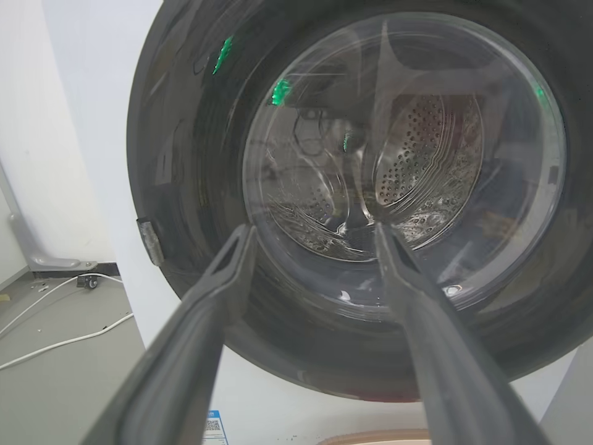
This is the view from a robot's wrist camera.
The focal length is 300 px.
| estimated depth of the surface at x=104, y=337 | 83.1 centimetres |
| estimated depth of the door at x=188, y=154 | 27.9 centimetres |
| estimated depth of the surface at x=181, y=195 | 29.3 centimetres |
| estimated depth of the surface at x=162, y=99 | 25.4 centimetres |
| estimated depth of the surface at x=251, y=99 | 27.4 centimetres |
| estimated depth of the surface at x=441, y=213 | 35.6 centimetres |
